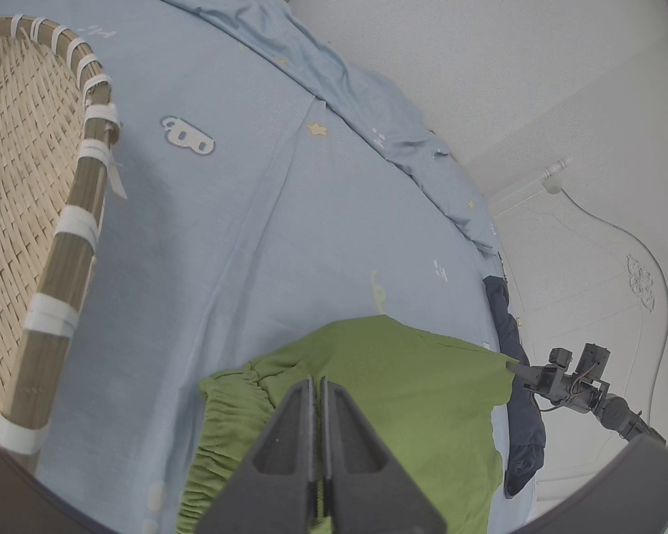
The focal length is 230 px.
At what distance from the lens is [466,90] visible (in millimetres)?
1080

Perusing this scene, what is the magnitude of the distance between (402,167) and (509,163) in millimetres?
1265

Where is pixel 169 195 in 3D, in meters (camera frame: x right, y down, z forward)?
(-0.109, -0.048, 0.130)

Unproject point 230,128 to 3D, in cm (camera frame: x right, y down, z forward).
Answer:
(-9.8, -13.3, 19.0)

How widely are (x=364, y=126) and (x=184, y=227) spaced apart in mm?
392

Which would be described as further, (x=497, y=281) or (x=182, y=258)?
(x=497, y=281)

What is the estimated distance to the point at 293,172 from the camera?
0.226m

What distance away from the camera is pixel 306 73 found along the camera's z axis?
33.6 cm

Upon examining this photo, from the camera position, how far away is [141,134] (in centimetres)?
12.7

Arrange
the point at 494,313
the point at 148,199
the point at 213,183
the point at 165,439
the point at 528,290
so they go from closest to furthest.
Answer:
the point at 165,439 → the point at 148,199 → the point at 213,183 → the point at 494,313 → the point at 528,290

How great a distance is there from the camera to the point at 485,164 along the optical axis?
1335mm

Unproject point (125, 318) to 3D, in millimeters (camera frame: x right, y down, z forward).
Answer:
(-104, 27, 90)

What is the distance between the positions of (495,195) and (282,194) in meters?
1.381

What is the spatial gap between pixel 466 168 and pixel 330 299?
174.1 centimetres

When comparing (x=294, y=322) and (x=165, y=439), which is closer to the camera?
(x=165, y=439)

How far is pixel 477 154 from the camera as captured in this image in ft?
4.647

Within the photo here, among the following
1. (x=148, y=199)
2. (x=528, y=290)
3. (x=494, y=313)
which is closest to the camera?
(x=148, y=199)

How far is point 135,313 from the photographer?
3.72 inches

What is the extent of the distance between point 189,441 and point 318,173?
262mm

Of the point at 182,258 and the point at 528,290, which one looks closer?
the point at 182,258

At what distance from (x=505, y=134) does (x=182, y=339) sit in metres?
1.940

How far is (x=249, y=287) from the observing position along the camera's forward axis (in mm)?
148

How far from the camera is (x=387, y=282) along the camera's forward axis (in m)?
0.263
